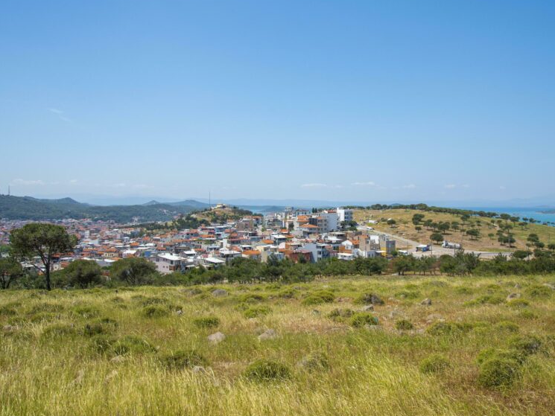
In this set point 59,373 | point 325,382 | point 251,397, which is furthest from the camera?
point 59,373

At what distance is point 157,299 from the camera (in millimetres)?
16113

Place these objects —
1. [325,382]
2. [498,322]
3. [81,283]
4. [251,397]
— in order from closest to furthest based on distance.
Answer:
[251,397] < [325,382] < [498,322] < [81,283]

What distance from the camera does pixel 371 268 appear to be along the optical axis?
46879 millimetres

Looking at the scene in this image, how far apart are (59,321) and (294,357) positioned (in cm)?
771

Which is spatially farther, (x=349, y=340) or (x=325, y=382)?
(x=349, y=340)

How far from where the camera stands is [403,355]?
6.59 metres

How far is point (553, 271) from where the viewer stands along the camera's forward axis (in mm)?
32707

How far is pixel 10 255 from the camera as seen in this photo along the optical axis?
3392 cm

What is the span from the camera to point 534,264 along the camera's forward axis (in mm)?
34786

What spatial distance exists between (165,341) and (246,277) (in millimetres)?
31642

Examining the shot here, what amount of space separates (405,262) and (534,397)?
4614 centimetres

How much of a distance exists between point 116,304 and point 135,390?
36.3 ft

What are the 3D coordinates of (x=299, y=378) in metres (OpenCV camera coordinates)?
(0.40, 2.78, 5.46)

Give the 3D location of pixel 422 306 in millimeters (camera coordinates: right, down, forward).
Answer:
(5964, 4053, 13150)

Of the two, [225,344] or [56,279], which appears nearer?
[225,344]

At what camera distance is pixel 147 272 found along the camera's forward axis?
47174 millimetres

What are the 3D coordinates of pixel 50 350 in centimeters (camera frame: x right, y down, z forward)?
(-470, 301, 759)

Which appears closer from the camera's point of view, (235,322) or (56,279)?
(235,322)

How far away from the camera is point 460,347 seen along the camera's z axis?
268 inches

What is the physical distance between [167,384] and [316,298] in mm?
10411

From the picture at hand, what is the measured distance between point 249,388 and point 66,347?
5174 millimetres

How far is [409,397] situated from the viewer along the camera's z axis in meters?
4.31
